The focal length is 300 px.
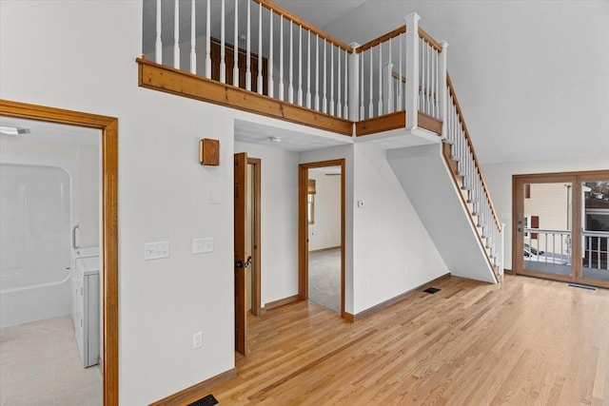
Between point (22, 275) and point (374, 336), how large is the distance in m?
4.59

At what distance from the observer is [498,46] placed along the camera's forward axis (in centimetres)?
378

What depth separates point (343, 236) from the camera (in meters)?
3.86

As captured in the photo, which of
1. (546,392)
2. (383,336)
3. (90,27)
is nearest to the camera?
(90,27)

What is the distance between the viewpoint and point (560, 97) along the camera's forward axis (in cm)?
402

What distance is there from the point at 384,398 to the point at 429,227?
3377 mm

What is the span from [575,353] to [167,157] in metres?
4.23

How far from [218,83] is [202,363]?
2289mm

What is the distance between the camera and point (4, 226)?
12.8 ft

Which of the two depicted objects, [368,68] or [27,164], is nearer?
[27,164]

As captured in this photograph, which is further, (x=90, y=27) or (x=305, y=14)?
(x=305, y=14)

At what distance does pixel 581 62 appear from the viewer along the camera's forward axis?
3539 millimetres

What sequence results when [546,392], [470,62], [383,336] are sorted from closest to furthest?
1. [546,392]
2. [383,336]
3. [470,62]

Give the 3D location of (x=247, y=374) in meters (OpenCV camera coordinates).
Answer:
(-0.50, 1.53, 2.67)

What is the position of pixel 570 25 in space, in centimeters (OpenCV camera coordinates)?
(290, -194, 326)

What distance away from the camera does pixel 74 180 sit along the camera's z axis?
3992mm

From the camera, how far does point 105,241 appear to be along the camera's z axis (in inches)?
77.8

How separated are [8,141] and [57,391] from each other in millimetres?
2899

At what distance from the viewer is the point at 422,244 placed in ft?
16.9

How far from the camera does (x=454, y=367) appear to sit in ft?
9.11

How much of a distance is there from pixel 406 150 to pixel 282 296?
105 inches

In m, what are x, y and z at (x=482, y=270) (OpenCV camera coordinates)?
(3.20, 1.21, 5.38)

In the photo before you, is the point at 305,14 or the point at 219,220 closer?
the point at 219,220
